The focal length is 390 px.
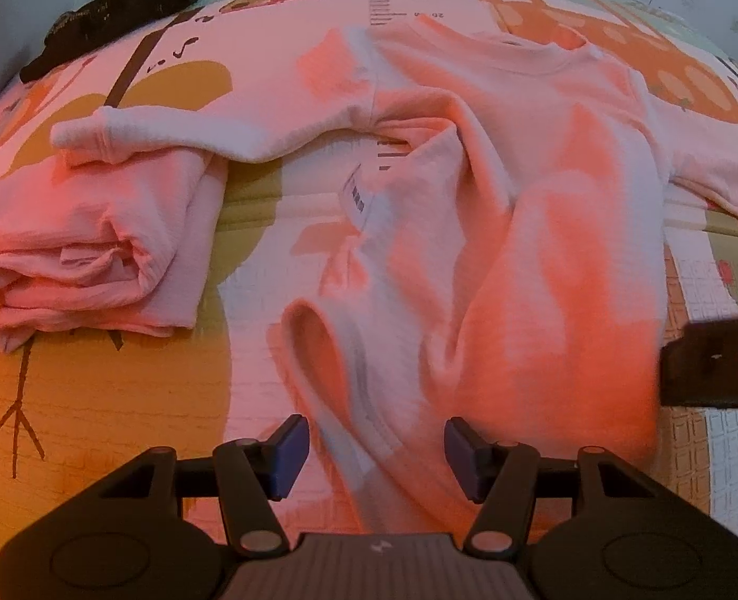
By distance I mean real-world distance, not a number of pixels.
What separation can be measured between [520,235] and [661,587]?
0.151 m

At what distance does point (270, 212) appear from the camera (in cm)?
20.8

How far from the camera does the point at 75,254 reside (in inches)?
5.86

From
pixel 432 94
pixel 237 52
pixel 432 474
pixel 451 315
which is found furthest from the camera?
pixel 237 52

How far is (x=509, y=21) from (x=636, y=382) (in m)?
0.341

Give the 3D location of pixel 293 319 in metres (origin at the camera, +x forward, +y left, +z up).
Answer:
(0.153, 0.030, -0.008)

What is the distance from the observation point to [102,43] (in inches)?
13.80

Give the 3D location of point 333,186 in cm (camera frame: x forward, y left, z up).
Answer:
(21.4, 2.0, 6.3)

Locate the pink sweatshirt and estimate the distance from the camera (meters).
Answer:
(535,251), 0.164 meters

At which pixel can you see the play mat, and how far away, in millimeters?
(113, 405), 163 millimeters

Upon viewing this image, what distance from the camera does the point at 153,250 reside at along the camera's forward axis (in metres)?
0.152

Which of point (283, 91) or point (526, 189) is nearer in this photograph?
point (526, 189)

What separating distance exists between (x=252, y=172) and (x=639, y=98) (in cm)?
28.4

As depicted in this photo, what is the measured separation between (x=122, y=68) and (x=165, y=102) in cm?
11.8

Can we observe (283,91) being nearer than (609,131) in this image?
No

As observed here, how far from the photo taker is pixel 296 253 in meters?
0.197

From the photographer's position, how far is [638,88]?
0.738 feet

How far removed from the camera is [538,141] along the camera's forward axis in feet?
0.641

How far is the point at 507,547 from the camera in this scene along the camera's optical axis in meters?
0.054
